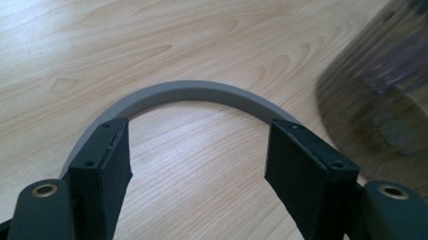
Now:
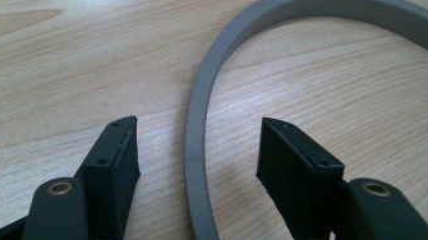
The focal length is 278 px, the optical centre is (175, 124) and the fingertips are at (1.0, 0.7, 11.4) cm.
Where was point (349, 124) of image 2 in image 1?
[194, 188]
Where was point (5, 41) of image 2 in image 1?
out of view
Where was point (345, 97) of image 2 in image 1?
[191, 166]
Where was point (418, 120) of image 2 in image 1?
[246, 174]
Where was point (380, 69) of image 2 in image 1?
[218, 138]
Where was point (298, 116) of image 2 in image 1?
[153, 190]
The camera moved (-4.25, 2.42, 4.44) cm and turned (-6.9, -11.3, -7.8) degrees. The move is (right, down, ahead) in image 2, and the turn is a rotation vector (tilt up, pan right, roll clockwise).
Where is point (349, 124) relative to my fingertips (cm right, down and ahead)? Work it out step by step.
In image 1: (194, 188)
Lens distortion: small
With the camera's turn undone = (194, 188) rotated by (6.9, 11.3, 7.8) degrees = (243, 161)
Parallax in x = 243 - 349 = -106 px
Pixels from centre = 243 - 175 = 68 px
Depth = (focal length · move right - pixels from centre · move ahead) / parallax = (278 · (-4.25) - 68 · 4.44) / (-106) = (-1181.5 - 301.92) / (-106) = -1483.42 / (-106) = 14.0 cm
Right of the camera = (x - centre x) · depth / focal length = (349 - 175) · 14.0 / 278 = 8.8 cm
Down from the camera = (y - centre y) · depth / focal length = (124 - 124) · 14.0 / 278 = 0.0 cm
From the fingertips = (right, down, depth) - fingertips = (8.8, 0.0, 14.0) - (1.0, 0.7, 11.4) = (7.8, -0.7, 2.6) cm
Between the fingers? no
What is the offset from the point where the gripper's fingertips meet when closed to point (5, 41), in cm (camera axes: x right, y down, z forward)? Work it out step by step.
In image 1: out of view, so can't triangulate
Depth ≈ 12.1 cm
Right of the camera = (x - centre x) · depth / focal length = (5 - 175) · 12.1 / 278 = -7.4 cm
Down from the camera = (y - centre y) · depth / focal length = (41 - 124) · 12.1 / 278 = -3.6 cm
From the fingertips = (right, down, depth) - fingertips = (-7.4, -3.6, 12.1) - (1.0, 0.7, 11.4) = (-8.4, -4.3, 0.7) cm
Between the fingers? no
